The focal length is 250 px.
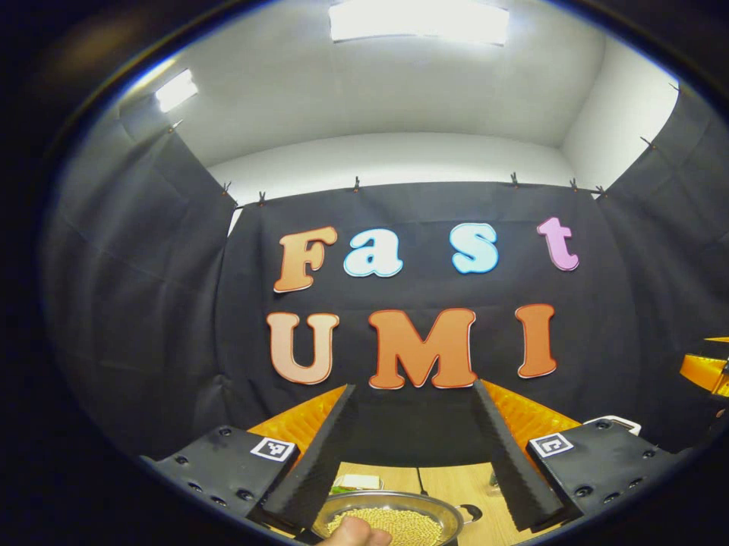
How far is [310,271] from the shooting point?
109.1 cm

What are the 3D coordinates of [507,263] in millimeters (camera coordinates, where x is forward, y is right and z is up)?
(884, 592, 48)

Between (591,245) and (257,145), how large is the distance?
11.253 ft

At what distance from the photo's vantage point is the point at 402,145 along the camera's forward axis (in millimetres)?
2163

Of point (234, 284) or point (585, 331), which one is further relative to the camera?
point (234, 284)

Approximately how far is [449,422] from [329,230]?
3.539 feet

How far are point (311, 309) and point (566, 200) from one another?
58.37 inches

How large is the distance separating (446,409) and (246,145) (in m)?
3.454

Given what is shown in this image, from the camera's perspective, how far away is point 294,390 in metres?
0.861

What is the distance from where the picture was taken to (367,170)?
2.124 metres

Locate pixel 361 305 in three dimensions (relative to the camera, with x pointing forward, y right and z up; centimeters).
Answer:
(94.2, -1.2, -14.3)

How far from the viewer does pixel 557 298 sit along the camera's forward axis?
2.482 feet

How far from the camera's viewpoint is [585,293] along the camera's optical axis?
28.45 inches

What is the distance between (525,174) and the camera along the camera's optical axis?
6.062 ft

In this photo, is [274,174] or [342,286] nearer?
[342,286]

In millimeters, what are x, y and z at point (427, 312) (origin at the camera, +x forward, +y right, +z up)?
(863, 232, -168)

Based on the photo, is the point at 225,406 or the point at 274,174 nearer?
the point at 225,406

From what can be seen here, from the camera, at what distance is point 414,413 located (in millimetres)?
699

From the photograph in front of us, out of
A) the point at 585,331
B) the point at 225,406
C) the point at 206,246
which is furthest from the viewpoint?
the point at 206,246

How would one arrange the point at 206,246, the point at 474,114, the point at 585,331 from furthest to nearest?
1. the point at 474,114
2. the point at 206,246
3. the point at 585,331

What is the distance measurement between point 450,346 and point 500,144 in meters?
2.542

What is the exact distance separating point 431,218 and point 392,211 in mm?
198

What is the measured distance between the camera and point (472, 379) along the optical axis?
0.705m
